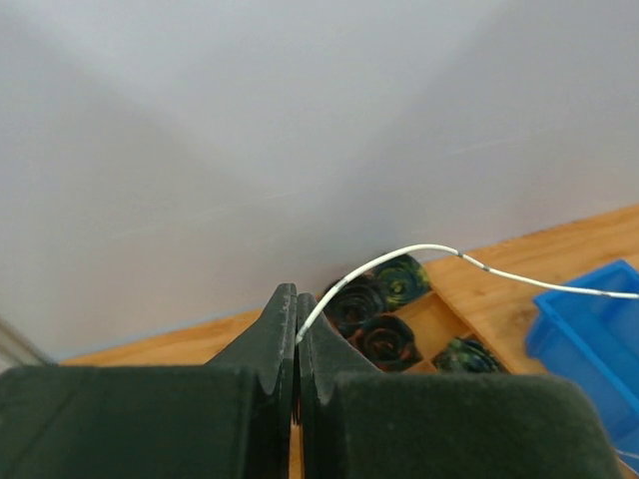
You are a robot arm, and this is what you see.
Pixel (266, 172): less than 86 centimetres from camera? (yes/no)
Yes

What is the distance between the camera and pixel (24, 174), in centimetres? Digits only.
45.1

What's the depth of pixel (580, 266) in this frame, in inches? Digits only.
29.5

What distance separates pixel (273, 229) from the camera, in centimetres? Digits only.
61.6

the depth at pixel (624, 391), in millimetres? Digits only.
501

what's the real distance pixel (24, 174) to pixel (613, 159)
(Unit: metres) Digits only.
0.840

